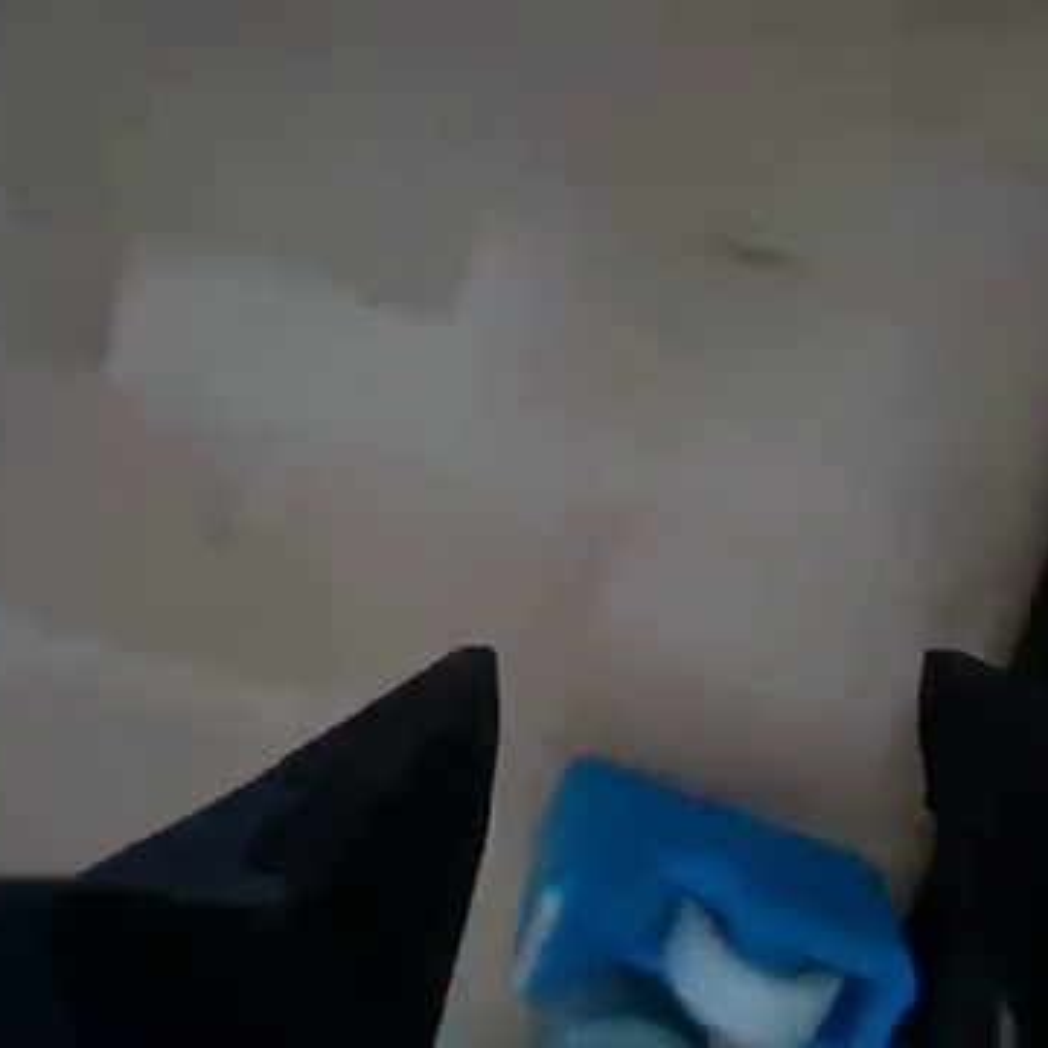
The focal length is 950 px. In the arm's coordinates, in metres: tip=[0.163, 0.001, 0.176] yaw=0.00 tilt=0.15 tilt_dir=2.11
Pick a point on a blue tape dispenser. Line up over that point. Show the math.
Blue tape dispenser: pixel (697, 933)
Spot straight below the gripper: (699, 454)
Gap right in the image ≈ 0.002 m
Gap up in the image ≈ -0.130 m
Image right, in the arm's axes = (cos(yaw), sin(yaw)) = (cos(0.00), sin(0.00)) = (1.000, 0.000)
Image up, in the arm's axes = (-sin(yaw), cos(yaw)) = (0.000, 1.000)
Move = gap right × image right + gap up × image up = 0.002 × (1.000, 0.000) + (-0.130) × (0.000, 1.000) = (0.002, -0.130) m
Target = tip + move = (0.163, 0.001) + (0.002, -0.130) = (0.165, -0.129) m
Distance to move = √(0.002² + (-0.130)²) = 0.130 m
Lined up before the move (within 0.02 m)? 0.130 ≥ 0.02, so no
